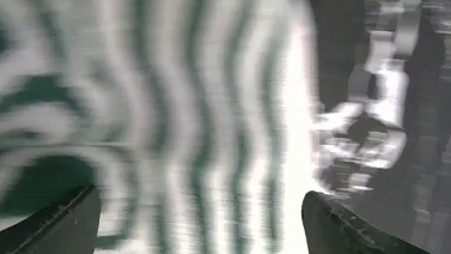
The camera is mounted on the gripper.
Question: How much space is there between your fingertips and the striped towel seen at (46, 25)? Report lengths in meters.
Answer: roughly 0.070 meters

